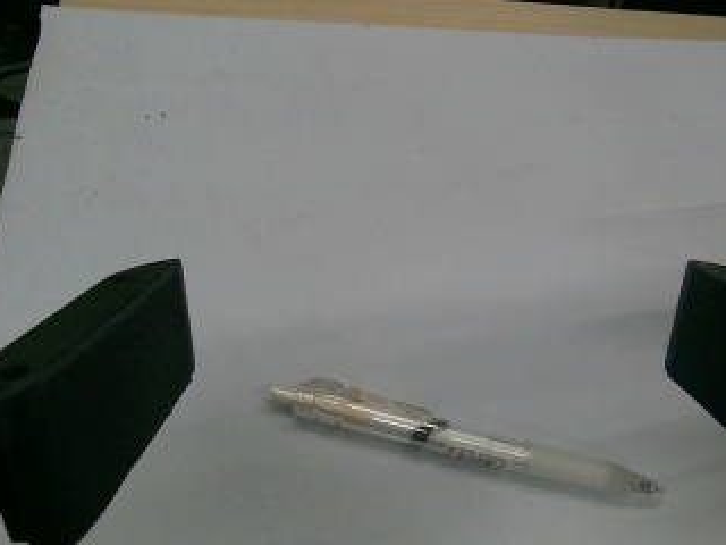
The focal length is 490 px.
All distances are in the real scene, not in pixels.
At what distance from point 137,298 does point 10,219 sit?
0.579ft

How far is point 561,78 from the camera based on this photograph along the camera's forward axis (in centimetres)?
35.5

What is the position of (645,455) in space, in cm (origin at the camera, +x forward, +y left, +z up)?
(18.8, -11.3, -7.3)

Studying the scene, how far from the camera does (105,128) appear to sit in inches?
10.02

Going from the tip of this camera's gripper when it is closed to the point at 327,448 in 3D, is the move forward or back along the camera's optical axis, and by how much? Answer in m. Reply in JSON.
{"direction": "forward", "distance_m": 0.064}

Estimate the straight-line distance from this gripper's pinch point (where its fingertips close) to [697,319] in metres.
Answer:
0.050

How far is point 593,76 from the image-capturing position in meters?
0.364

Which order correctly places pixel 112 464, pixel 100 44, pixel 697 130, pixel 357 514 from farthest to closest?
pixel 697 130 > pixel 100 44 > pixel 357 514 > pixel 112 464

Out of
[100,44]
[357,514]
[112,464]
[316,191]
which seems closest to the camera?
[112,464]

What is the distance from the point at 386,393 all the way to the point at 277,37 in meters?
0.256

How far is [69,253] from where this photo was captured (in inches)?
8.16

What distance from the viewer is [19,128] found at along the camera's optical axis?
0.805ft

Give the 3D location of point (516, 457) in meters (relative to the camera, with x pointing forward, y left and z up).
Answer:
(0.178, -0.057, -0.068)

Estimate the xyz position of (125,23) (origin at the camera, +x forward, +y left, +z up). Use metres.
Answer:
(0.314, 0.146, 0.154)

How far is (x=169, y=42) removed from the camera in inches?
12.14

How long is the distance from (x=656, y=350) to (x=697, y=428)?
0.122 ft

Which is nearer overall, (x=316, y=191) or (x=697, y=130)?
(x=316, y=191)

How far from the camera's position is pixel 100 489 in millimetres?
70

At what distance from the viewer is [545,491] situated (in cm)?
17.5

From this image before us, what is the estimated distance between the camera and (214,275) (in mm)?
211

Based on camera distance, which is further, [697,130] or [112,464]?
[697,130]

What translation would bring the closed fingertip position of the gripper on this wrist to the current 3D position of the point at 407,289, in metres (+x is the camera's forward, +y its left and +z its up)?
(0.111, -0.003, -0.006)

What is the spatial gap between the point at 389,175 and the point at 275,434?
0.149 metres

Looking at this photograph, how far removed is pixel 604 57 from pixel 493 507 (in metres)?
0.367

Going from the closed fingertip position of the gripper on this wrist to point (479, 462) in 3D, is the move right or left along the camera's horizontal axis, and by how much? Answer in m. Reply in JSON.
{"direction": "right", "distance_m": 0.025}

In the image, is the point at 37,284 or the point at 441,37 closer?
the point at 37,284

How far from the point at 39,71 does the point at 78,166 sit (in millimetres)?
80
